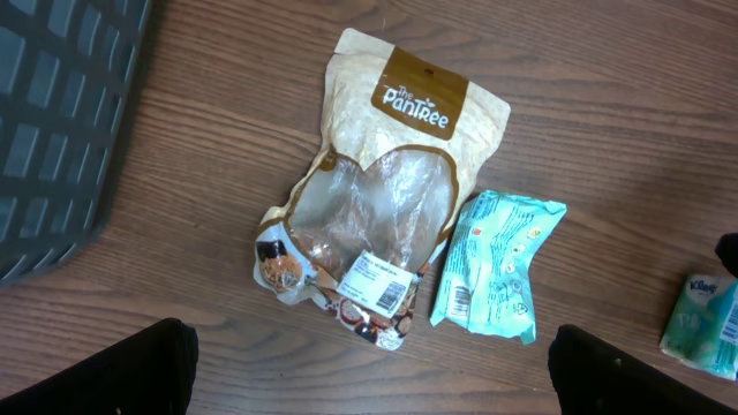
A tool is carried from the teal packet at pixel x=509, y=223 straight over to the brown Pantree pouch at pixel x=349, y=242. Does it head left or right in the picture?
left
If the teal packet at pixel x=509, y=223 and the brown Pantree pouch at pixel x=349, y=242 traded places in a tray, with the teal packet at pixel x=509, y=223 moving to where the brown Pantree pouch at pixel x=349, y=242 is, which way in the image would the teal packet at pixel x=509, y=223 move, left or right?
left
